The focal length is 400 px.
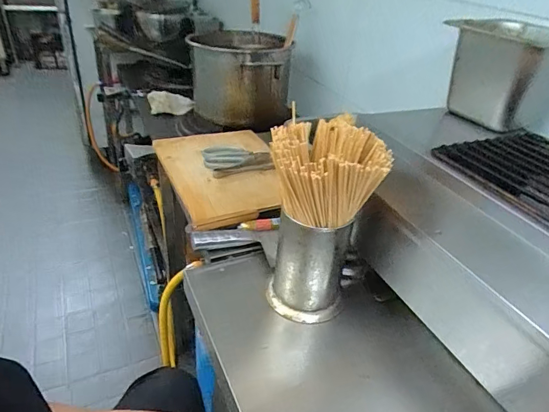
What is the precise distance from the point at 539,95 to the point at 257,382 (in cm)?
63.3

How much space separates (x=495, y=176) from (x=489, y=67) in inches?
7.38

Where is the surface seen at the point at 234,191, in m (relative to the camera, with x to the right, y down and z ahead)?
(-0.078, -0.028, 0.777)

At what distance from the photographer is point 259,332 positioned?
674mm

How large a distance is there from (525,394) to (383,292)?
210mm

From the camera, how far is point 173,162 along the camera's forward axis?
2.863 feet

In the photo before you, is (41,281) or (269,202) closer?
(269,202)

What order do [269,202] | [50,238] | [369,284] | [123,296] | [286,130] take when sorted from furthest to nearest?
[50,238] → [123,296] → [269,202] → [369,284] → [286,130]

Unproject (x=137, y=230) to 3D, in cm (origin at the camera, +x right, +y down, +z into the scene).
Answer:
(-55.0, 9.8, 160.2)

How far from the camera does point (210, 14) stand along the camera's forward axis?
1.943 m

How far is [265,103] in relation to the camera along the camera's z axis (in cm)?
113.3

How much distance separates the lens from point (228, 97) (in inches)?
46.15

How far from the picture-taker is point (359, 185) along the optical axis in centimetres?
44.8

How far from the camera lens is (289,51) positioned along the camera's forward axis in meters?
1.193

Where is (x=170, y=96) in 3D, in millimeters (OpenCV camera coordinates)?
(-352, -371, 1347)

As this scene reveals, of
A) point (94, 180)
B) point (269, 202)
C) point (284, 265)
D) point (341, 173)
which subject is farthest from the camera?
point (94, 180)

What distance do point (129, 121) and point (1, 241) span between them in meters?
0.820

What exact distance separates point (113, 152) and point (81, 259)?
2.300 ft

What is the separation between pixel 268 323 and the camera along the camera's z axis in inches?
26.40

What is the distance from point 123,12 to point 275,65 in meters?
1.239

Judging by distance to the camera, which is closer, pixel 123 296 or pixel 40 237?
pixel 123 296

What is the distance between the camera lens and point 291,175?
426 mm
